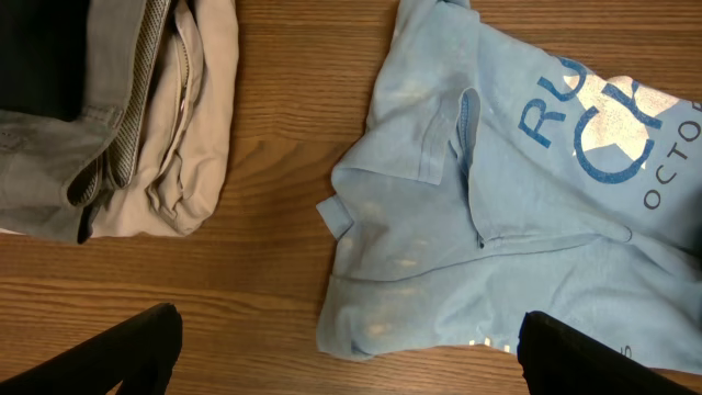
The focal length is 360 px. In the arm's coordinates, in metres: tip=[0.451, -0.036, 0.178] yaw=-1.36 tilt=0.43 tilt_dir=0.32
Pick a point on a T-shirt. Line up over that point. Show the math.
T-shirt: at (512, 209)
Where the gripper would land: (362, 235)
Error right in the image ≈ 0.106 m
Error up in the image ≈ 0.023 m
Image right, in the arm's axes = (cos(yaw), sin(yaw)) = (cos(-1.36), sin(-1.36)) = (0.209, -0.978)
Image up, in the arm's axes = (-sin(yaw), cos(yaw)) = (0.978, 0.209)
Move = error right · image right + error up · image up = 0.106 · (0.209, -0.978) + 0.023 · (0.978, 0.209) = (0.045, -0.099) m
Target = tip + move = (0.451, -0.036) + (0.045, -0.099) = (0.496, -0.135) m
Distance to move = √(0.045² + (-0.099)²) = 0.109 m
Lined up before moving (within 0.02 m)? 0.109 ≥ 0.02, so no
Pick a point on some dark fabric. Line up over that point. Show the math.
Dark fabric: at (42, 23)
Where the gripper would land: (362, 235)
Error right in the image ≈ -0.152 m
Error up in the image ≈ 0.112 m
Image right, in the arm's axes = (cos(yaw), sin(yaw)) = (cos(-1.36), sin(-1.36)) = (0.209, -0.978)
Image up, in the arm's axes = (-sin(yaw), cos(yaw)) = (0.978, 0.209)
Move = error right · image right + error up · image up = -0.152 · (0.209, -0.978) + 0.112 · (0.978, 0.209) = (0.078, 0.172) m
Target = tip + move = (0.451, -0.036) + (0.078, 0.172) = (0.529, 0.136) m
Distance to move = √(0.078² + 0.172²) = 0.189 m
Lined up before moving (within 0.02 m)? 0.189 ≥ 0.02, so no
